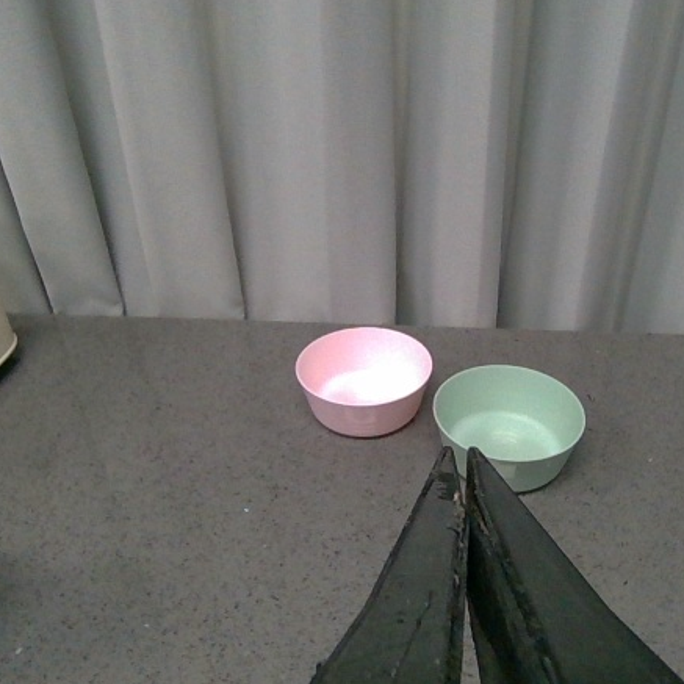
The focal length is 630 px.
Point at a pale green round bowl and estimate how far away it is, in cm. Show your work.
Pixel: (518, 414)
Opposite edges: (434, 403), (573, 445)
Size in the image = √((573 - 434)² + (445 - 403)²) = 145 px
Real size ≈ 11.5 cm
Depth = focal length · real size / size in the image = 630 · 11.5 / 145 = 50.0 cm
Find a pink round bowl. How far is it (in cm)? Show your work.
Pixel: (362, 374)
Opposite edges: (299, 381), (426, 381)
Size in the image = 426 - 299 = 127 px
Real size ≈ 11.3 cm
Depth = focal length · real size / size in the image = 630 · 11.3 / 127 = 56.1 cm
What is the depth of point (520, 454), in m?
0.512
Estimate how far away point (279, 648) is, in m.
0.370
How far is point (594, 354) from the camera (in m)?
0.649
